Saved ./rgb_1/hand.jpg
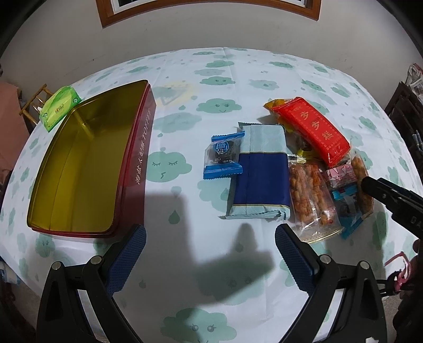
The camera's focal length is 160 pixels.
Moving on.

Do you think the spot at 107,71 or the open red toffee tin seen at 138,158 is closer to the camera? The open red toffee tin seen at 138,158.
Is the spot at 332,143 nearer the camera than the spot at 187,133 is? Yes.
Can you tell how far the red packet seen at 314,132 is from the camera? 15.9 cm.
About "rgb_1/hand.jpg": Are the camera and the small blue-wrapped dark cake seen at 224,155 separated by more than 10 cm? Yes.
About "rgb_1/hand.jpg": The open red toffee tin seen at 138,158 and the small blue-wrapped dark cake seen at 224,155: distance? 9.3 cm.
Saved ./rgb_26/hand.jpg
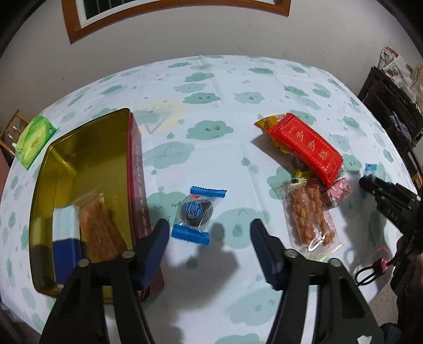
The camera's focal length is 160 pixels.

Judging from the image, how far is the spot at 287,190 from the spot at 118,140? 25.8 cm.
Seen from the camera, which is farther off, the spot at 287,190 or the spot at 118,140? The spot at 118,140.
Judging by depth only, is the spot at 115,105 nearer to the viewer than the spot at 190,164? No.
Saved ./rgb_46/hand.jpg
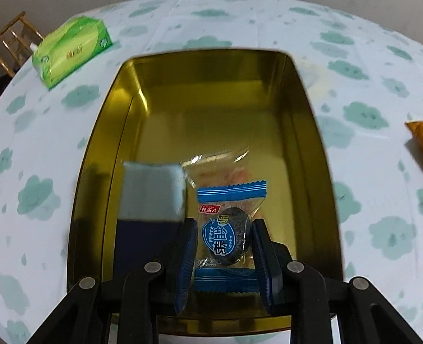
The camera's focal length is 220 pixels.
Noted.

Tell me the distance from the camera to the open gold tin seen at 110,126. 18.7 cm.
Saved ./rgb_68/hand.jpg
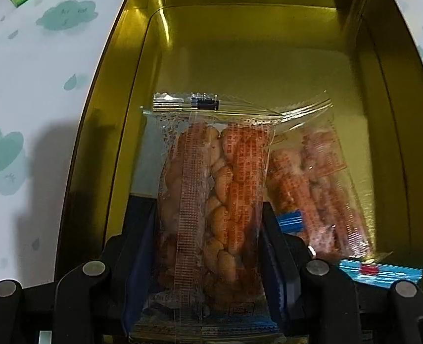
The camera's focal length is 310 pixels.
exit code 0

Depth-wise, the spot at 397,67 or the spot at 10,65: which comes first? The spot at 397,67.
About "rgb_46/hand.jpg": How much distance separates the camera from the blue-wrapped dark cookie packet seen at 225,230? 11.1 cm.
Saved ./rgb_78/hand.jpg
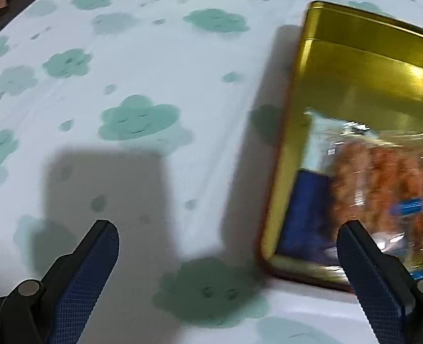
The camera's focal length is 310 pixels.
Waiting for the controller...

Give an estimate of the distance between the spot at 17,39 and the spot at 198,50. 25.6 cm.
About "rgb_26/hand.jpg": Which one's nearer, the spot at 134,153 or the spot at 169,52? The spot at 134,153.
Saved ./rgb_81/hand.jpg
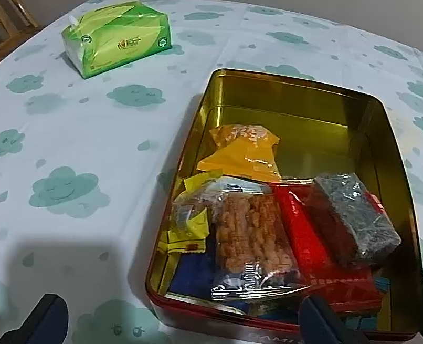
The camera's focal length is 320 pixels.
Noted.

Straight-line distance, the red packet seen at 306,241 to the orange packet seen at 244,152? 9.7 cm.
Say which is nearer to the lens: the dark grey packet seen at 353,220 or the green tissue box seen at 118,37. The dark grey packet.
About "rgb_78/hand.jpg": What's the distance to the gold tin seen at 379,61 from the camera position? 25.7 cm.
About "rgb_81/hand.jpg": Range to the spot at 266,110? 33.8 cm.
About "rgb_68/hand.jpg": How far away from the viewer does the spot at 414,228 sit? 14.4 cm.
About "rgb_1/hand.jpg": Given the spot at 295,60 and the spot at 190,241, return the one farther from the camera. The spot at 295,60.
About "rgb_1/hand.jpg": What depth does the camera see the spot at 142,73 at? 33.3 cm.
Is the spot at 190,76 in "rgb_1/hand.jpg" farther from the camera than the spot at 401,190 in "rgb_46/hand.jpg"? Yes.
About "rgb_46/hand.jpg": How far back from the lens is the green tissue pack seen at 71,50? 25.8 cm.
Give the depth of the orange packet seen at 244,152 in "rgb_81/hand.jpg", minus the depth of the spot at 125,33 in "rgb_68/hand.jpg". 9.7 cm.
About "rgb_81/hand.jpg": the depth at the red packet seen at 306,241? 19.7 cm.
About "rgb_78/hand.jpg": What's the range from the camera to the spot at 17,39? 32.1 cm.
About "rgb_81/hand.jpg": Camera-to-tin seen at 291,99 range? 32.3 cm.
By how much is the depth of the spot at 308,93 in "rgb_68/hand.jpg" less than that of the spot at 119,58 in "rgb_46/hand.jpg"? 10.1 cm.
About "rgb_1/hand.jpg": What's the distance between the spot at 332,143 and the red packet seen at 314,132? 2.6 cm.
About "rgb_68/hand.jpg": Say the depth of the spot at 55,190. 17.9 cm.
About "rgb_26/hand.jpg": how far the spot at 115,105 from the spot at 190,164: 24.4 cm.
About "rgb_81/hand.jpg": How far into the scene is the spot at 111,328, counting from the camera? 19.3 cm.
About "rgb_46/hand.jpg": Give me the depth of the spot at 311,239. 15.9 cm.
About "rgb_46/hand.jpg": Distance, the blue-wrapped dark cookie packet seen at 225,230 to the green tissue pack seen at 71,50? 34.9 cm.
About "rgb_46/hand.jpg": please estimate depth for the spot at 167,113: 22.5 cm.
